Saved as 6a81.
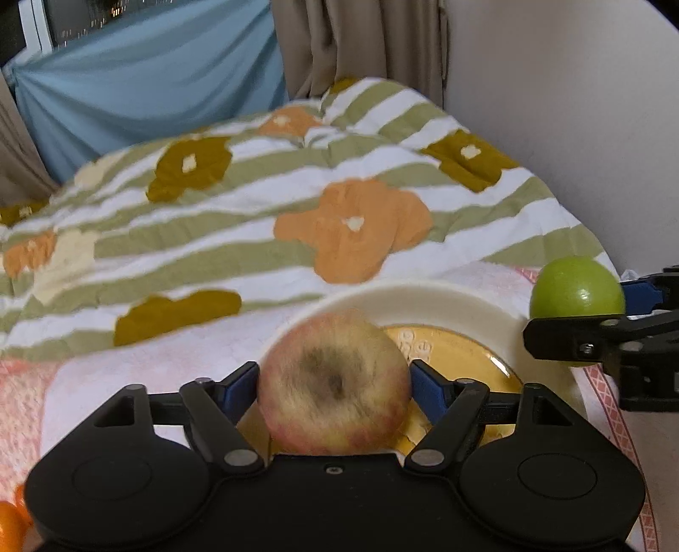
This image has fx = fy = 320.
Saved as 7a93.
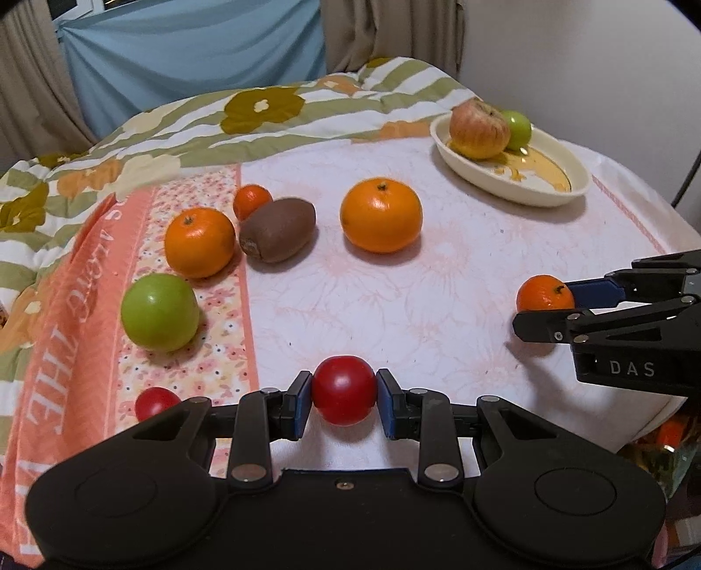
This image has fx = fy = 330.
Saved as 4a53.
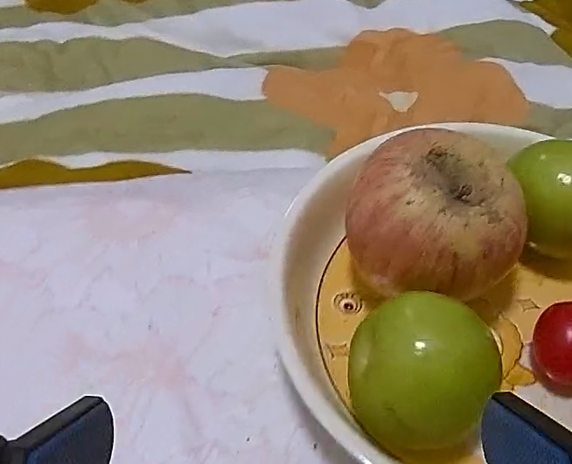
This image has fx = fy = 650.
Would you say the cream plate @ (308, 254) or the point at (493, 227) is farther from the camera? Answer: The cream plate @ (308, 254), by depth.
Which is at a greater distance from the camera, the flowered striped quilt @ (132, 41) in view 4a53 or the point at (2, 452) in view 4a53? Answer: The flowered striped quilt @ (132, 41) in view 4a53 is more distant.
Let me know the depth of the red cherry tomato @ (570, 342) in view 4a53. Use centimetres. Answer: Approximately 23.1 centimetres.
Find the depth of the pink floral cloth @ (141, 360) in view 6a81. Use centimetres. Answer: I'd estimate 21.7 centimetres.
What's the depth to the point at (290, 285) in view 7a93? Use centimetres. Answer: 23.4 centimetres from the camera.
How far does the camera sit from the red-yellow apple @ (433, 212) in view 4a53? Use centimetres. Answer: The red-yellow apple @ (433, 212) in view 4a53 sits about 22.6 centimetres away.
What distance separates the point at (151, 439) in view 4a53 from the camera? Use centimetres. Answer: Close to 23.4 centimetres.
